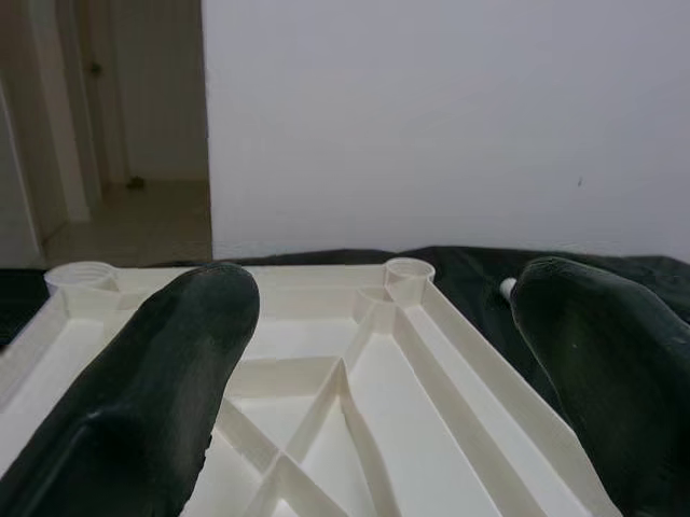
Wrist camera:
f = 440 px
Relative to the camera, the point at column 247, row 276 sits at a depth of 0.097m.
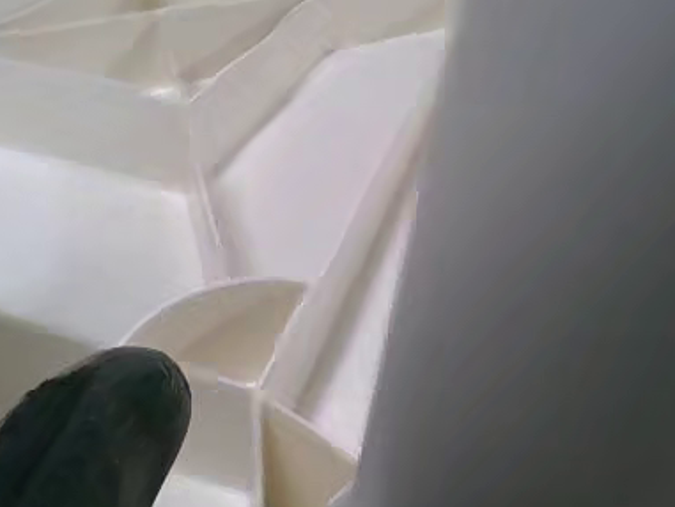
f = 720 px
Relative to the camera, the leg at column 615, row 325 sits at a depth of 0.044m.
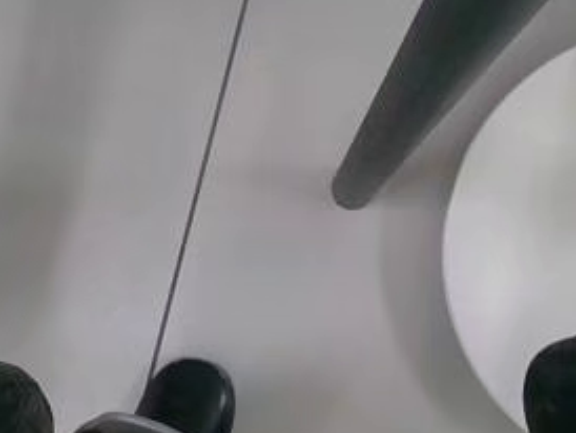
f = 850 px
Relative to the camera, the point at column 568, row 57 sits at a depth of 0.604m.
